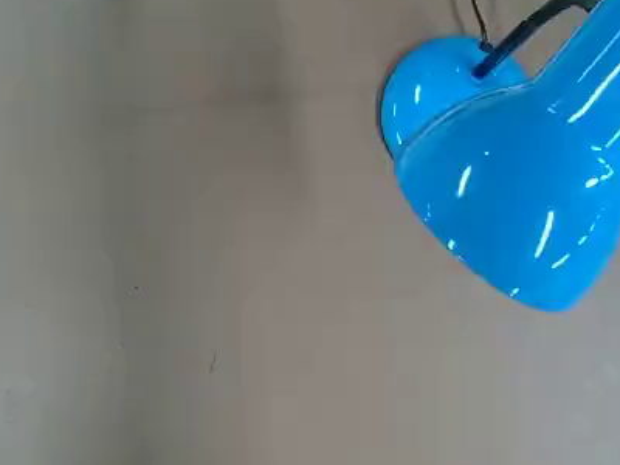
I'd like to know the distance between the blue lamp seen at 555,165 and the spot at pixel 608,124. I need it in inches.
0.9 inches
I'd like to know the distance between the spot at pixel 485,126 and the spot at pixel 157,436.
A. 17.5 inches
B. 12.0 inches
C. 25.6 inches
A
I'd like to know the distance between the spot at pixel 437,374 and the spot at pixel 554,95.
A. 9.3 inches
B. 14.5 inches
B
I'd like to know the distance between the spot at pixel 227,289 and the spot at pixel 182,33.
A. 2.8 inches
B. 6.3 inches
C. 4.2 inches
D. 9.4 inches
D
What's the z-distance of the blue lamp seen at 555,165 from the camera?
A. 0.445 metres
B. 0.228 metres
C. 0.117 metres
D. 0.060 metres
B
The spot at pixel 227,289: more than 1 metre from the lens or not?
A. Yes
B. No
B
